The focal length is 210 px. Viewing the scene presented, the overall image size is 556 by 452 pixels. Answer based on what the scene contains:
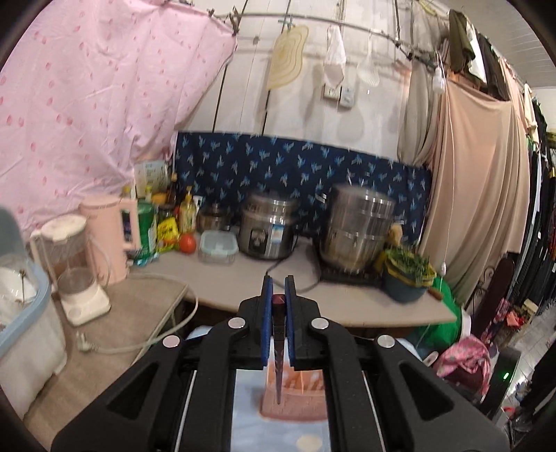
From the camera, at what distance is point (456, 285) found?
1017 mm

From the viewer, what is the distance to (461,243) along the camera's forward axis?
942 mm

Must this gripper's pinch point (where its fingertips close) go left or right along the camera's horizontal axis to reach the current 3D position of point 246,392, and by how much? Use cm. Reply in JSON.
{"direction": "left", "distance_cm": 7.0}

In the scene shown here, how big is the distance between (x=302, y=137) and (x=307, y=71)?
0.406 meters

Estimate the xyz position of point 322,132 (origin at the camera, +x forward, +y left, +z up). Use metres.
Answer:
(1.085, -0.243, 0.514)

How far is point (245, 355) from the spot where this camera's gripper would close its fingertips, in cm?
6.9

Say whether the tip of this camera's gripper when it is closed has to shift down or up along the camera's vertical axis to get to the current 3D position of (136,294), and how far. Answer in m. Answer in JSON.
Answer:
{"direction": "down", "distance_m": 0.159}

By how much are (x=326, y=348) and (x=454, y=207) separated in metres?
1.258

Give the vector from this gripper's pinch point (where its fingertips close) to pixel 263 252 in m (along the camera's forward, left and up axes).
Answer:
(0.723, 0.062, -0.076)

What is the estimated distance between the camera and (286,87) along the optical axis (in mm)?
1011

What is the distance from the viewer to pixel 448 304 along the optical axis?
79.1 centimetres

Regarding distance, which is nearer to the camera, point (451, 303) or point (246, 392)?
point (246, 392)

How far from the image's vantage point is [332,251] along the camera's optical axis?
0.813 m

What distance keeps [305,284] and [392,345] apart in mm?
731

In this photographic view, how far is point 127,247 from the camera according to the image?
0.518 m

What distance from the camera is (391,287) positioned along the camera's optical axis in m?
0.736

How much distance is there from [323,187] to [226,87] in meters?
0.793

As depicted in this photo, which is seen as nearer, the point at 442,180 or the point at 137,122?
the point at 137,122

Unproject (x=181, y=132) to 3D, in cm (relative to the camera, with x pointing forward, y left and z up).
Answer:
(100.0, 52.9, 50.7)

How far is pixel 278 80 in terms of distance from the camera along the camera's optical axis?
81.1cm

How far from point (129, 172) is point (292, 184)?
0.795 m

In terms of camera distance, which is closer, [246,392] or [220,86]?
[246,392]

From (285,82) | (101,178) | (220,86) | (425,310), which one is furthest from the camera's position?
(220,86)

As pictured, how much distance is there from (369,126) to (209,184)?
975 millimetres

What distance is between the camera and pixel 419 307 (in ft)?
2.243

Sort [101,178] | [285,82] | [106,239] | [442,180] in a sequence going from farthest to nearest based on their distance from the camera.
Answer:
[442,180], [285,82], [101,178], [106,239]

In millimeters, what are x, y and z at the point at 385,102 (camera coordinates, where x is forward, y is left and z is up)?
(1009, -641, 739)
